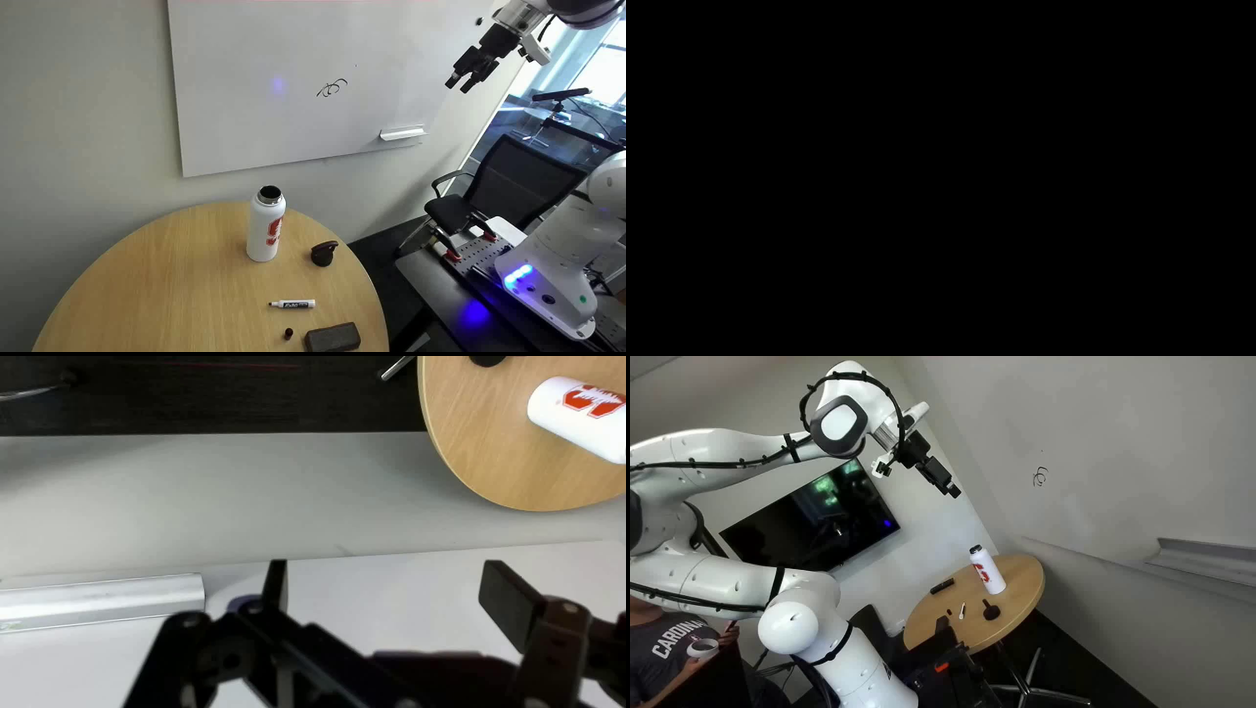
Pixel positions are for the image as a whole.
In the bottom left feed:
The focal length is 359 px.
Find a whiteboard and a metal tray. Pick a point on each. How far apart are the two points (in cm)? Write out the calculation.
Whiteboard: at (382, 606), depth: about 59.4 cm
Metal tray: at (103, 598), depth: about 55.4 cm
Gap in the image plane: about 43.8 cm
Depth gap = 59.4 - 55.4 = 4.0 cm
Distance = sqrt(gap in the image plane^2 + depth gap^2) = sqrt(43.8^2 + 4.0^2) = 44.0 cm
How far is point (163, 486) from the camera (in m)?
0.923
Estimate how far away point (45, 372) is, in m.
1.112
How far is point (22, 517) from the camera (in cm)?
78.5
